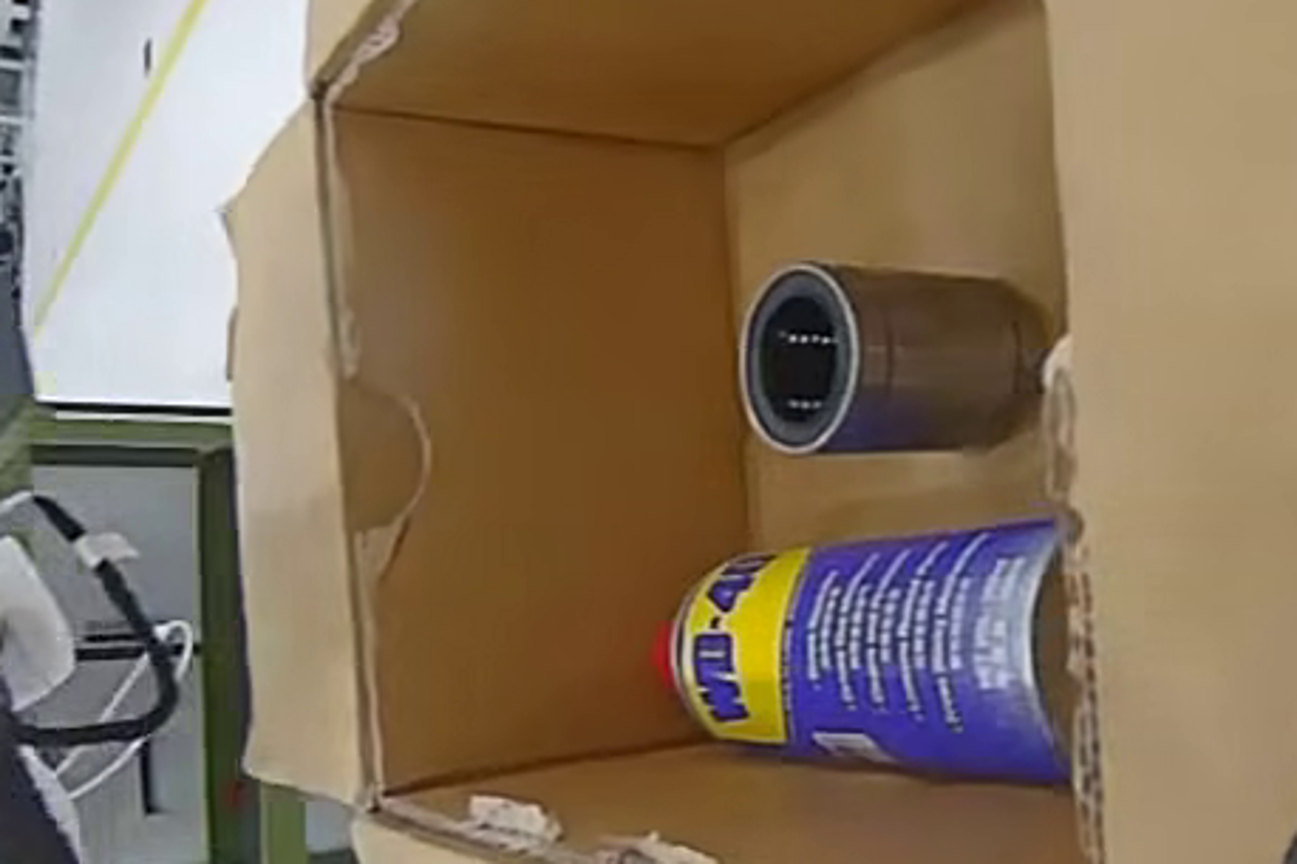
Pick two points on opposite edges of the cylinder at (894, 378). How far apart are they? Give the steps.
Real size ≈ 4.6 cm
Edges: (894, 273), (894, 451)
Size in pixels = 451 - 273 = 178 px
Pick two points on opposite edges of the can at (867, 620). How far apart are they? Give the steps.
Real size ≈ 6.0 cm
Edges: (867, 539), (867, 763)
Size in pixels = 763 - 539 = 224 px
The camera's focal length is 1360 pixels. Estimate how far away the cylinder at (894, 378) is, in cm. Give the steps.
Distance from the camera = focal length * real size / size in pixels = 1360 * 4.6 / 178 = 35.1 cm
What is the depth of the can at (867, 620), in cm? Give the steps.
Distance from the camera = focal length * real size / size in pixels = 1360 * 6.0 / 224 = 36.4 cm
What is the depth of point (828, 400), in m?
0.349
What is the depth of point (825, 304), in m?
0.353
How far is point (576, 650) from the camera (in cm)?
46.0
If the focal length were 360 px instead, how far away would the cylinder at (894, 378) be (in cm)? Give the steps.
Distance from the camera = focal length * real size / size in pixels = 360 * 4.6 / 178 = 9.3 cm
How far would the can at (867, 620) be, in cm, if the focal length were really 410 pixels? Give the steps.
Distance from the camera = focal length * real size / size in pixels = 410 * 6.0 / 224 = 11.0 cm
